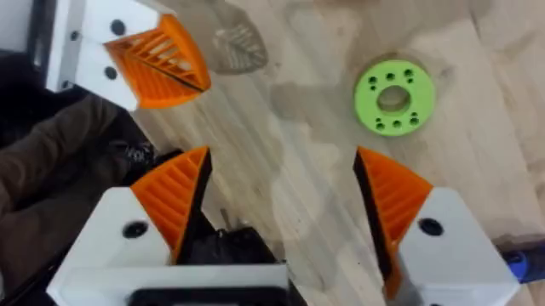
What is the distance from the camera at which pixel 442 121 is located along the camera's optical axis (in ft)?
1.23

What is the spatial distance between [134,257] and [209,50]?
335mm

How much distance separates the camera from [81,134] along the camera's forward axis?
3.743 ft

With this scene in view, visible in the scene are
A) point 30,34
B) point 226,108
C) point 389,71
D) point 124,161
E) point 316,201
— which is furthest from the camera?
point 124,161

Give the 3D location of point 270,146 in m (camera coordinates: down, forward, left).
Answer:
(-0.003, 0.440, 0.008)

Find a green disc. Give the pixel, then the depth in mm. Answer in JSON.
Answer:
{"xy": [393, 96], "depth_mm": 372}

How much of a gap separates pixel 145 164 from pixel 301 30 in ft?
4.37

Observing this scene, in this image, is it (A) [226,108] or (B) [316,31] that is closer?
(B) [316,31]

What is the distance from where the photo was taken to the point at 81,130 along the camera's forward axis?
3.742ft

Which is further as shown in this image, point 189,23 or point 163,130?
point 163,130

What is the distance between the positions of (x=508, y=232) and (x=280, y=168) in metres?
0.32

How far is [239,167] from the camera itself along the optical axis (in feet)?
1.53

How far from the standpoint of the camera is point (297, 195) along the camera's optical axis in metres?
0.47

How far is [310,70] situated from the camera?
1.254 ft

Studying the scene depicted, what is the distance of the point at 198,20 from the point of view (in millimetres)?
386

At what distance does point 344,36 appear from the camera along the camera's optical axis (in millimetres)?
357

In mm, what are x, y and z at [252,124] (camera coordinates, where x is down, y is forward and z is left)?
(-33, 431, 33)

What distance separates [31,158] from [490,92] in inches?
46.32
